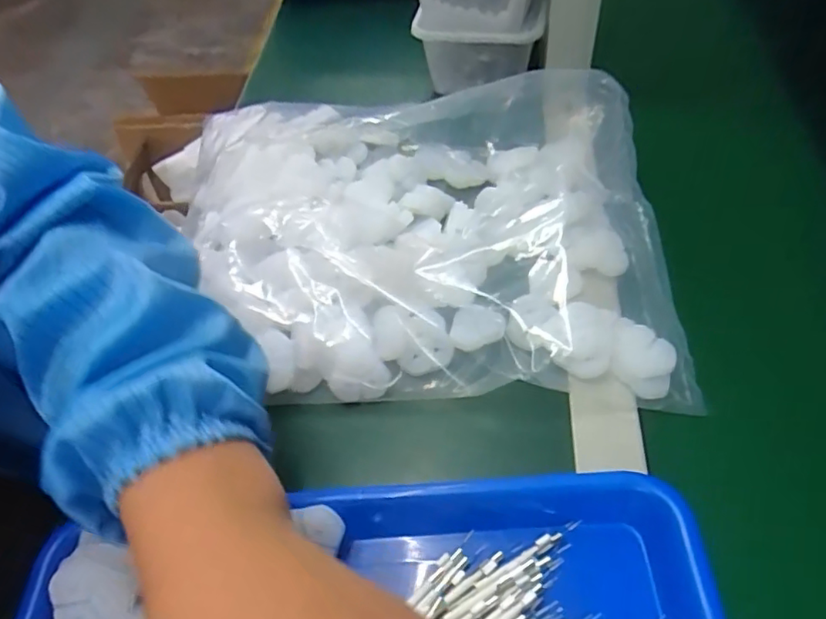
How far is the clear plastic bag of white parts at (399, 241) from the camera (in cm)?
41.6
